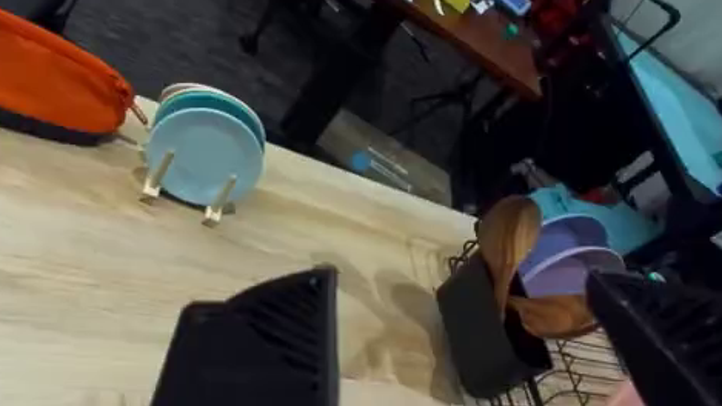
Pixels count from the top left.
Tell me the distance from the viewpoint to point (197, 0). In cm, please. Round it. 239
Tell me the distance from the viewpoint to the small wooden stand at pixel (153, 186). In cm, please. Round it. 57
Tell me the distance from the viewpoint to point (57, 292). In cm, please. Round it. 47
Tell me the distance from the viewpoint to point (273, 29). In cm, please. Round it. 260
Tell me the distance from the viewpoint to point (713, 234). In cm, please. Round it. 163
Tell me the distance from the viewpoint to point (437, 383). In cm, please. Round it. 65
